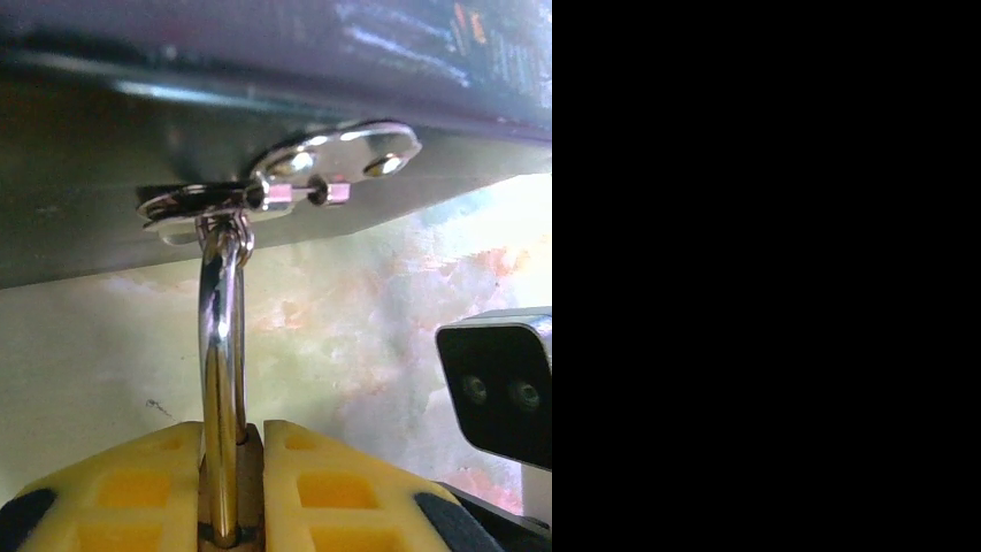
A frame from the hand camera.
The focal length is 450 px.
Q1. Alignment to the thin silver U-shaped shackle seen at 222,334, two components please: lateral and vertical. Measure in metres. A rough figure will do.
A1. 0.00 m to the left, 0.04 m up

